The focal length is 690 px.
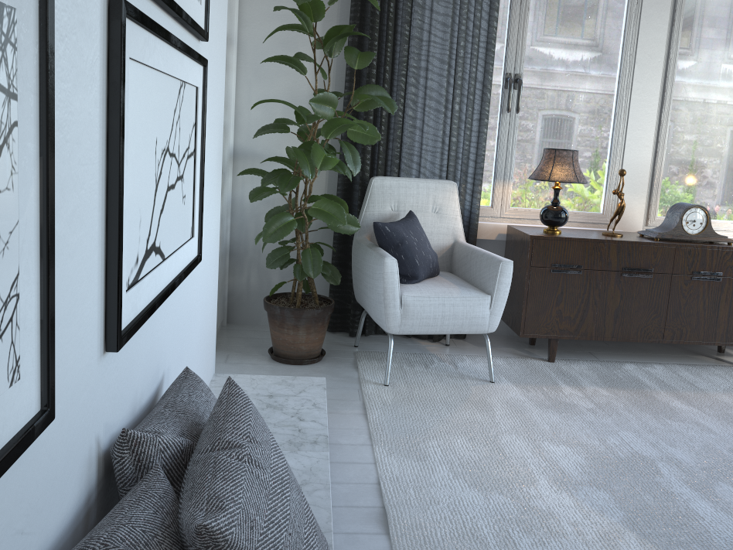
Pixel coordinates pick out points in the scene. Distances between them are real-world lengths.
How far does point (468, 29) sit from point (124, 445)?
279cm

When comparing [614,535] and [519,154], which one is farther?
[519,154]

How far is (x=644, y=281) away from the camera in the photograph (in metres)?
3.19

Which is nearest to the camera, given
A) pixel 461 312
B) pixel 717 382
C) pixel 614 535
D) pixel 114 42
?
pixel 114 42

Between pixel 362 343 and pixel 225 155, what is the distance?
1.11 meters

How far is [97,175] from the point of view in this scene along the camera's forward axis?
968mm

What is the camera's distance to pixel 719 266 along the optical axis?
10.5ft

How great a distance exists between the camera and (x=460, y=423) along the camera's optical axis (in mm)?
2482

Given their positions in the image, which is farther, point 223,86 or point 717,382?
point 717,382

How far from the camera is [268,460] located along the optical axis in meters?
1.14

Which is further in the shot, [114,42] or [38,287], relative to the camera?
[114,42]

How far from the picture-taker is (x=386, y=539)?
1.75 meters

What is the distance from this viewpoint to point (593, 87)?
350 cm

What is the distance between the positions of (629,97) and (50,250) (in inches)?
132

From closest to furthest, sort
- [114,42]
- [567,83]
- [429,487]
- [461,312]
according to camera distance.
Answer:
[114,42]
[429,487]
[461,312]
[567,83]

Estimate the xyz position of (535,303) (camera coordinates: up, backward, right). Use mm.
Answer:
(-132, -3166, 782)

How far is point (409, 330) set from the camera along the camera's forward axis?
9.20 ft

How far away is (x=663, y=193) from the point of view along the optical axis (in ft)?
11.9

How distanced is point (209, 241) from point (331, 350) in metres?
1.27

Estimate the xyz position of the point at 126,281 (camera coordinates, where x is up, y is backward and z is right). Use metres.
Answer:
(-0.01, -1.09, -0.38)

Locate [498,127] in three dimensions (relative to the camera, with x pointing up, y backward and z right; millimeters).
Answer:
(760, -3485, 678)

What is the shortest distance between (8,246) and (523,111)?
10.4ft

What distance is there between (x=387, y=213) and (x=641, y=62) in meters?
1.57
